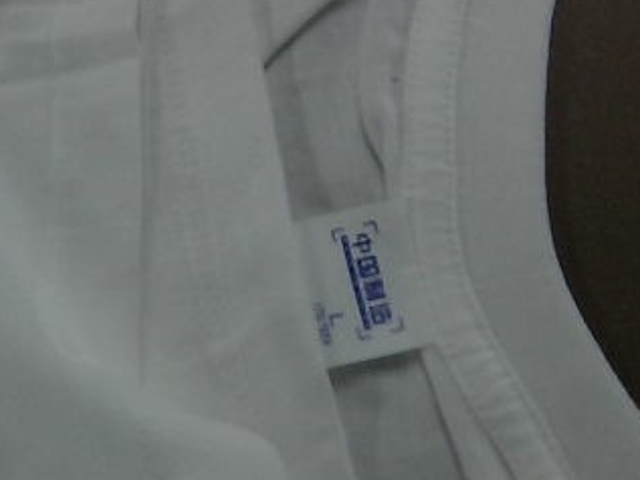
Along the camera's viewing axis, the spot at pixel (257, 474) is 19.1 cm out.
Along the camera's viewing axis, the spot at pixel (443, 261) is 19.1 cm out.
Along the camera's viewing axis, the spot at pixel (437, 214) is 19.2 cm out.
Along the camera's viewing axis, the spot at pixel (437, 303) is 19.1 cm out.
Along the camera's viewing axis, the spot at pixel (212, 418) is 19.4 cm out.
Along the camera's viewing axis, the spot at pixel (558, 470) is 18.5 cm out.
